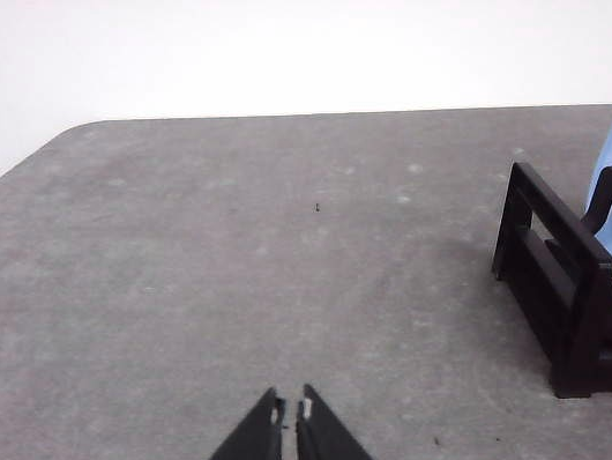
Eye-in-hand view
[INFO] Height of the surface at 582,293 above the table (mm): 59
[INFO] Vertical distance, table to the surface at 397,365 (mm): 0
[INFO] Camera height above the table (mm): 207
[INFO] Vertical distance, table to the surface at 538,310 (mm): 16
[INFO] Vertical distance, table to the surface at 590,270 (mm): 73
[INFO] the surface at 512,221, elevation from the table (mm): 42
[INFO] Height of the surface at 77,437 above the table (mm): 0
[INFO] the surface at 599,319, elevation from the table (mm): 49
